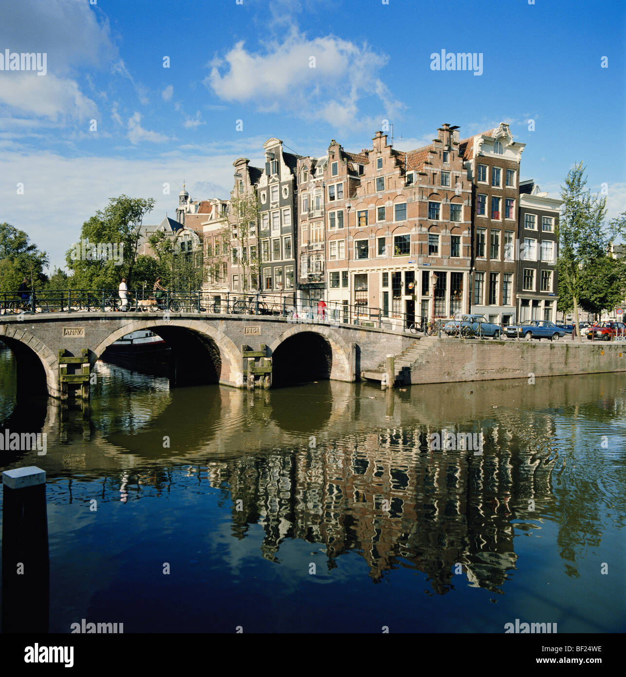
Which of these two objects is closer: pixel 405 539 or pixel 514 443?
pixel 405 539

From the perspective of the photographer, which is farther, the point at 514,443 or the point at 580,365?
the point at 580,365

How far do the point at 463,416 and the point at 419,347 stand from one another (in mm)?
9471

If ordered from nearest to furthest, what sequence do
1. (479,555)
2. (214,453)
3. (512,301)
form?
(479,555), (214,453), (512,301)

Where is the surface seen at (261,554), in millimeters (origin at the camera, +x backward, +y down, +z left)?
(-10000, 4170, 1004)

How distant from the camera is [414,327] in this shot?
35.6 m

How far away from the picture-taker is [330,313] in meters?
41.2

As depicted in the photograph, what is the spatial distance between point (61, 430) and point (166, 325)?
8489 millimetres

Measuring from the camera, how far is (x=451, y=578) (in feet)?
29.9

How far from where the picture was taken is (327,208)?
45344mm

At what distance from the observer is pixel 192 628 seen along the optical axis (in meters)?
7.70

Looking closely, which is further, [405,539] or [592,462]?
[592,462]

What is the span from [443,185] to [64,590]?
3755 centimetres

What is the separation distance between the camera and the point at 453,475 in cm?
1475

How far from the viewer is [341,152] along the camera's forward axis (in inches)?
1761

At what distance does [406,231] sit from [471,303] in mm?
8167

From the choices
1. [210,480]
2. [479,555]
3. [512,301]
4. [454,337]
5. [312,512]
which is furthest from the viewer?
[512,301]

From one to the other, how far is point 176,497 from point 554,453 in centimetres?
1212

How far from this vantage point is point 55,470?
49.7ft

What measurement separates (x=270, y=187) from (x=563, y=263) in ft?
89.6

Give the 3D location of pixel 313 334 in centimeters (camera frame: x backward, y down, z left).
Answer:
(-3325, -27, -2)

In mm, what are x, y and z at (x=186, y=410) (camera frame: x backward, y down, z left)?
(-24234, 3369, 5950)

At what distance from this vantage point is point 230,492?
13.5 metres
